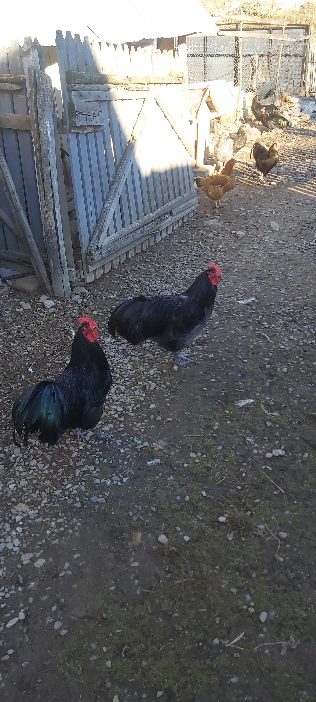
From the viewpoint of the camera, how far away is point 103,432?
4.47 m

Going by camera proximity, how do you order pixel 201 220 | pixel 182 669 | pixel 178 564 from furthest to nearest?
pixel 201 220 → pixel 178 564 → pixel 182 669

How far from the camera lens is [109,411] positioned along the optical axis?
4.76 m

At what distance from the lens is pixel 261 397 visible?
491cm

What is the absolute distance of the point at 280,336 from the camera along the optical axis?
19.5 feet

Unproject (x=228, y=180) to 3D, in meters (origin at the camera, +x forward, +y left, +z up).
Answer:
(10.08, -1.54, 3.73)

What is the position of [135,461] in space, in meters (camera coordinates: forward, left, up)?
(4.17, 0.20, -1.00)

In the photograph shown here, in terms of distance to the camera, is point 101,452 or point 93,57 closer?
point 101,452

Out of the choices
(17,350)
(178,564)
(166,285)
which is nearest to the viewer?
(178,564)

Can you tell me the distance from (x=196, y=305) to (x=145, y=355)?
1018 mm

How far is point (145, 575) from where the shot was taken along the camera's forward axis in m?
3.21

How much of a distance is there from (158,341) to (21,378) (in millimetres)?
1598

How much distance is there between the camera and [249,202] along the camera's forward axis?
428 inches

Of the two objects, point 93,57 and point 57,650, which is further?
point 93,57

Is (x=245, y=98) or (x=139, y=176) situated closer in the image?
(x=139, y=176)

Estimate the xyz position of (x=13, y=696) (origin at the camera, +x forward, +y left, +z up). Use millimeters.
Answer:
(2586, 813, -1944)

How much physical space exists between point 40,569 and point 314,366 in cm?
364

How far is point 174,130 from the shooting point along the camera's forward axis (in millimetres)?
8891

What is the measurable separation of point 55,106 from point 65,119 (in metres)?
0.22

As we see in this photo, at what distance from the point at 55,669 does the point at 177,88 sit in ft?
30.0

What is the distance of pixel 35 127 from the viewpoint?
229 inches

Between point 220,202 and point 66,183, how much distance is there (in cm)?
359

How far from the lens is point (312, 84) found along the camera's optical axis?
2259 cm
